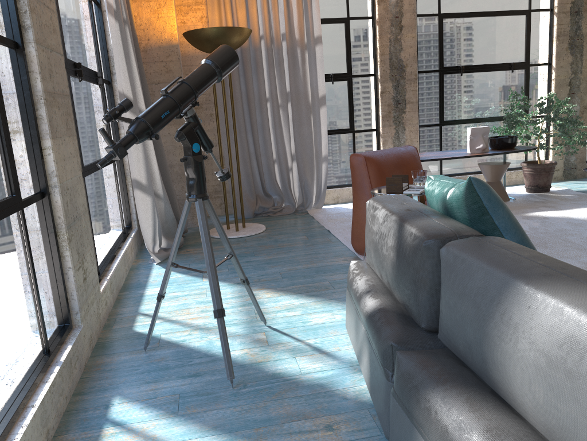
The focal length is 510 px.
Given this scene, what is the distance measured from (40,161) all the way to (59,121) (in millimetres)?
268

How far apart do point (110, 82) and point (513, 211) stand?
12.5 feet

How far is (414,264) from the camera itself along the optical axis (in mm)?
1645

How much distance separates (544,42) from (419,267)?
5.74m

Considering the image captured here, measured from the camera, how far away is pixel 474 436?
1118 mm

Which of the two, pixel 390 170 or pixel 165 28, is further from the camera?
pixel 165 28

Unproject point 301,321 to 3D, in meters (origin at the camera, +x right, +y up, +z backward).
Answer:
(0.04, -0.54, -2.69)

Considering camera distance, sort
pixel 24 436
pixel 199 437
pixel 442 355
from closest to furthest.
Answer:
pixel 442 355 < pixel 24 436 < pixel 199 437

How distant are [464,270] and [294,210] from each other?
421cm

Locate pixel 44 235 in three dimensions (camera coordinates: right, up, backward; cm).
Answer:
(-108, -6, -221)

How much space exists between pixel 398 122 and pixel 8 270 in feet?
16.0

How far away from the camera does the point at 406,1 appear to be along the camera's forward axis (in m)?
5.69

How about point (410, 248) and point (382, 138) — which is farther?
point (382, 138)

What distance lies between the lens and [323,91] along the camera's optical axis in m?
5.54

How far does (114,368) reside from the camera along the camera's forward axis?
7.64 ft

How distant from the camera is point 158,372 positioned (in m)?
2.26

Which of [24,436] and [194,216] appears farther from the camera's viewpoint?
[194,216]

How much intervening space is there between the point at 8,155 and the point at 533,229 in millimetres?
3805

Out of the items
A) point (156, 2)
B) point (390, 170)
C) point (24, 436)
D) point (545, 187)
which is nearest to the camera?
point (24, 436)

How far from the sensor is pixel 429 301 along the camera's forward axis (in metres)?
1.61

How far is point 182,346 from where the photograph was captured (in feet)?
8.21

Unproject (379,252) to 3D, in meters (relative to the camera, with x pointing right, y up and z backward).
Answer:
(0.34, -0.13, -2.01)

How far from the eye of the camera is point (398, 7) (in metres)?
5.68
